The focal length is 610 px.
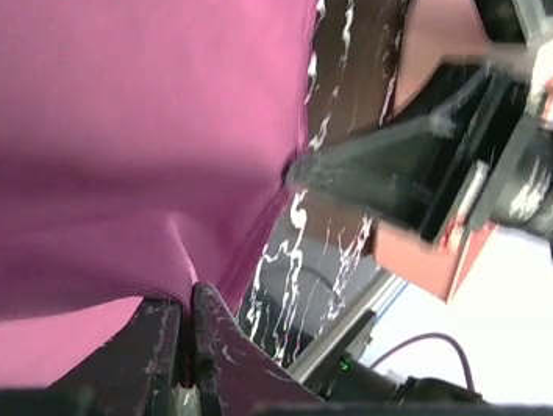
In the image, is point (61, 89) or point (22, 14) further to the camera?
point (61, 89)

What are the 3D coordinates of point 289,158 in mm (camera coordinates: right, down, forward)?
(7, -27, 341)

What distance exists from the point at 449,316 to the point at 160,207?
72.8cm

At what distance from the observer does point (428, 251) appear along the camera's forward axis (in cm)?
54.8

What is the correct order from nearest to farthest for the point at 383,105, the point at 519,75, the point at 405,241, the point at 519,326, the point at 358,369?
the point at 519,75
the point at 383,105
the point at 405,241
the point at 358,369
the point at 519,326

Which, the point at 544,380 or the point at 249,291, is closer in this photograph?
the point at 249,291

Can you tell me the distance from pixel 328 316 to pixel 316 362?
0.164 ft

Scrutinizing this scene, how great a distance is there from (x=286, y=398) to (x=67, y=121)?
138 millimetres

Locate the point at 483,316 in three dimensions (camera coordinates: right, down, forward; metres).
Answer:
(0.280, 0.149, 0.873)

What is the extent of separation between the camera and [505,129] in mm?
338

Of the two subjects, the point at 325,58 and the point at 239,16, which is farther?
the point at 325,58

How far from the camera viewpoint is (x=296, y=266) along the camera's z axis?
1.454 ft

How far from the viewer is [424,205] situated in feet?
1.129

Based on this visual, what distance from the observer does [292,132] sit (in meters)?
0.335

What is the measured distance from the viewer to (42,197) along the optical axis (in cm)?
19.5

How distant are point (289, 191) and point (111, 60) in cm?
16.6

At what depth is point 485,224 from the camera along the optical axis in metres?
0.339

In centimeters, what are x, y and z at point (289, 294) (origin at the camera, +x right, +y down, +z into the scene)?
(0.9, 6.4, 45.5)

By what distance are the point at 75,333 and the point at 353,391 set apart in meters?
0.422

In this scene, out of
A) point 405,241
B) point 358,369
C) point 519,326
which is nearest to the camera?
point 405,241

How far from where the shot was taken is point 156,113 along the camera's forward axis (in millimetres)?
229

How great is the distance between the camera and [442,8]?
418mm

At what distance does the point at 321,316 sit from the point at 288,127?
269 millimetres
